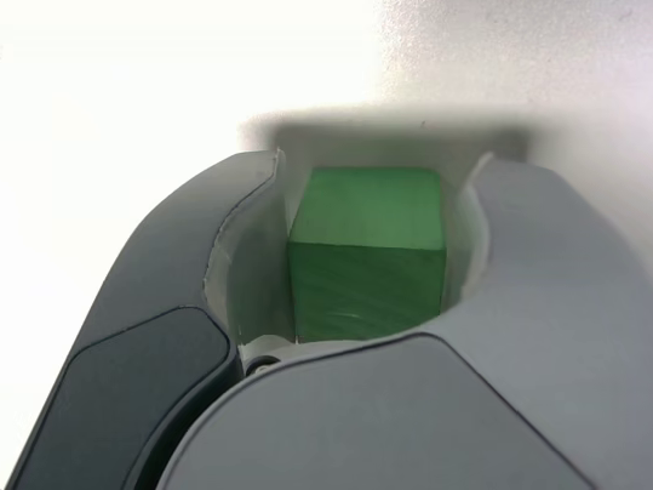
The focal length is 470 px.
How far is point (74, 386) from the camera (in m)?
0.065
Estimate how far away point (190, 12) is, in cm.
13.5
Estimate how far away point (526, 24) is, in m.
0.118
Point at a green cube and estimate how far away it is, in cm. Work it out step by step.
Position in the image: (368, 254)
Opposite edges: (288, 256), (444, 248)
Span in pixels = √((444 - 288)² + (256 - 248)²) = 156 px
True span ≈ 3.7 cm
Depth = focal length × true span / span in pixels = 470 × 3.7 / 156 = 11.1 cm
